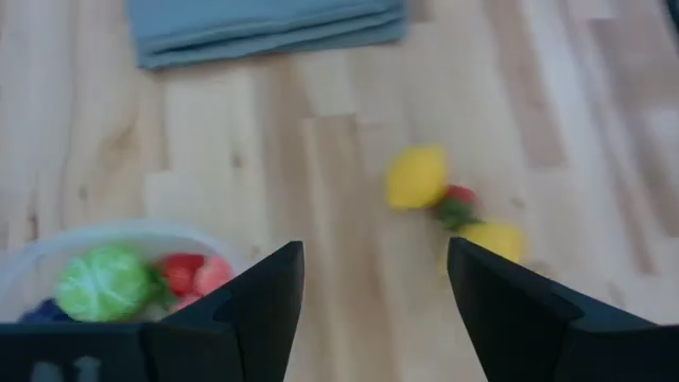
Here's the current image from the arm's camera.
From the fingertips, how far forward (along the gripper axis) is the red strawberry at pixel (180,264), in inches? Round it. 4 in
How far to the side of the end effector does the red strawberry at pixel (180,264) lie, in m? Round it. left 0.12 m
